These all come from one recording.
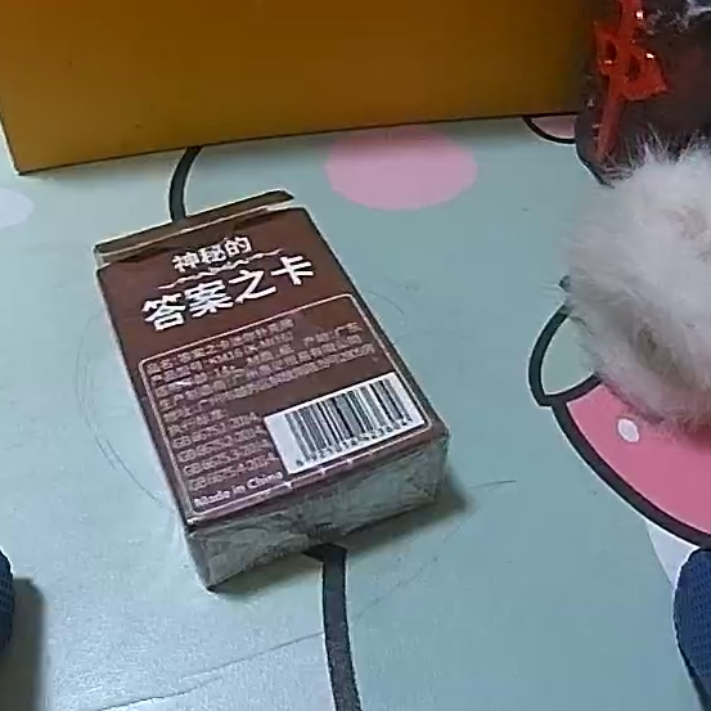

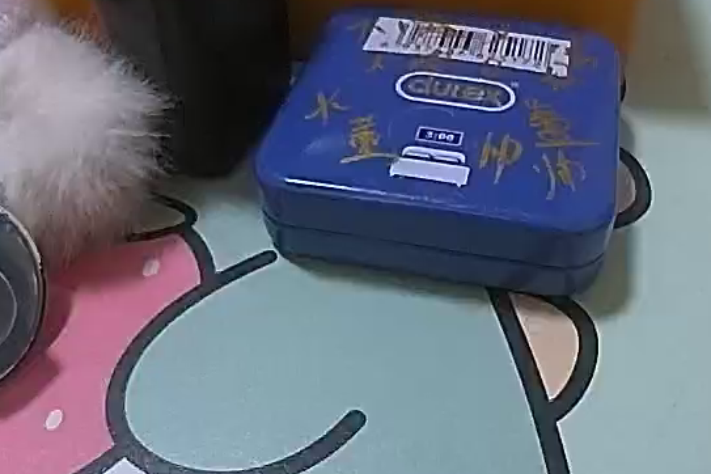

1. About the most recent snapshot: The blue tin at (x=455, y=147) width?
About 6.5 centimeters, judging by the image.
